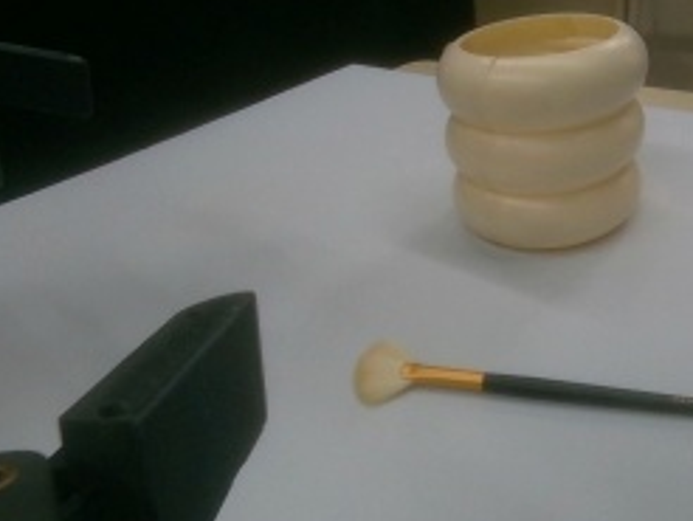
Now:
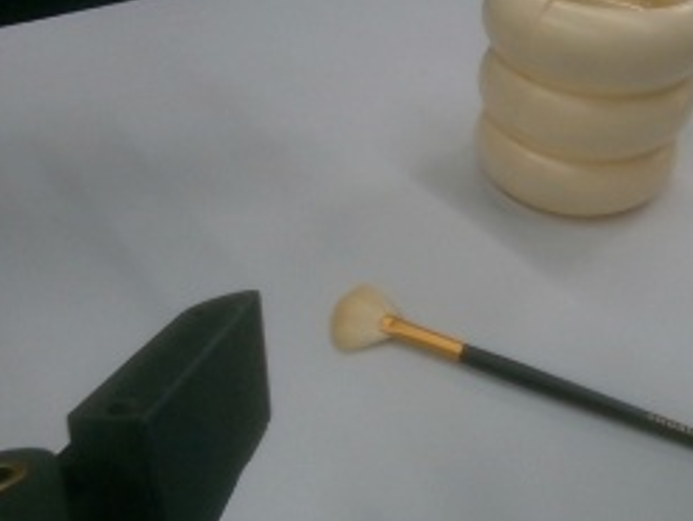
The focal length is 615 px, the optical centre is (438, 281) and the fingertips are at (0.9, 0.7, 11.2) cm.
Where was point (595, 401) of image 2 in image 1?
[619, 398]
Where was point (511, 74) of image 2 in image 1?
[473, 132]
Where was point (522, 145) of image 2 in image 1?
[497, 193]
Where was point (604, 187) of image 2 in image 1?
[580, 215]
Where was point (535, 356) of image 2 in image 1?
[554, 370]
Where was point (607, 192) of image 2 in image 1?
[584, 219]
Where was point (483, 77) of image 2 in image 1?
[450, 144]
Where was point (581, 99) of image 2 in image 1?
[540, 138]
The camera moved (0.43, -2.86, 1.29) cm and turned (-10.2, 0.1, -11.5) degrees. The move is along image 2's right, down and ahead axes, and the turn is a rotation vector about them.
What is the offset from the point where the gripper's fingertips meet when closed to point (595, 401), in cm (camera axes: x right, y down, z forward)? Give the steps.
Same point in image 1: (619, 398)
Lens distortion: small
Corrected for the turn = (619, 398) rotated by (10.2, -0.1, 11.5) degrees = (598, 320)
Disparity in y = 320 - 401 = -81 px
Pixels from centre = 320 - 281 = 39 px
Depth = (focal length * move down - pixels from centre * move ahead) / disparity = (615 * (-2.86) - 39 * 1.29) / (-81) = (-1758.9 - 50.31) / (-81) = -1809.21 / (-81) = 22.3 cm
Right of the camera = (x - centre x) * depth / focal length = (595 - 438) * 22.3 / 615 = 5.7 cm
Down from the camera = (y - centre y) * depth / focal length = (401 - 281) * 22.3 / 615 = 4.4 cm
Offset = (right, down, depth) - fingertips = (5.7, 4.4, 22.3) - (0.9, 0.7, 11.2) = (4.8, 3.7, 11.1) cm
Would the fingertips close on that exact spot? no
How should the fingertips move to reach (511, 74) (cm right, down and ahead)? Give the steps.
Same point in image 1: (473, 132)
Lens distortion: small
Corrected for the turn = (473, 132) rotated by (10.2, -0.1, 11.5) degrees = (516, 21)
Disparity in y = 21 - 74 = -53 px
Pixels from centre = 21 - 281 = -260 px
Depth = (focal length * move down - pixels from centre * move ahead) / disparity = (615 * (-2.86) - (-260) * 1.29) / (-53) = (-1758.9 - (-335.4)) / (-53) = -1423.5 / (-53) = 26.9 cm
Right of the camera = (x - centre x) * depth / focal length = (511 - 438) * 26.9 / 615 = 3.2 cm
Down from the camera = (y - centre y) * depth / focal length = (74 - 281) * 26.9 / 615 = -9.1 cm
Offset = (right, down, depth) - fingertips = (3.2, -9.1, 26.9) - (0.9, 0.7, 11.2) = (2.3, -9.8, 15.7) cm
Would the fingertips close on that exact spot? no
